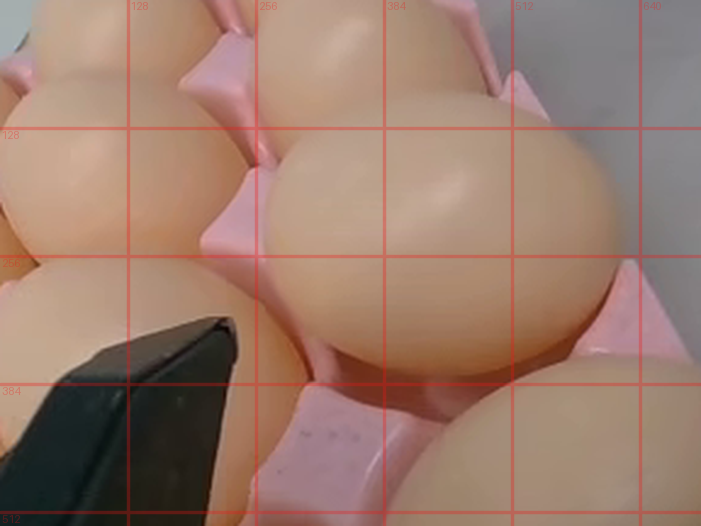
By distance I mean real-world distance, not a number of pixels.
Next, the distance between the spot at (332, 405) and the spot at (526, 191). around 4 centimeters
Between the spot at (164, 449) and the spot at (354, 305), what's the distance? around 4 centimeters
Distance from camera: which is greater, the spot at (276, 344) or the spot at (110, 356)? the spot at (276, 344)
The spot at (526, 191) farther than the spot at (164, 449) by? around 3 centimeters
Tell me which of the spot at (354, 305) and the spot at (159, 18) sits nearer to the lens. the spot at (354, 305)
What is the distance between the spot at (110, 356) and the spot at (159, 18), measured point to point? around 12 centimeters
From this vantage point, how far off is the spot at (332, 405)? around 12 centimeters
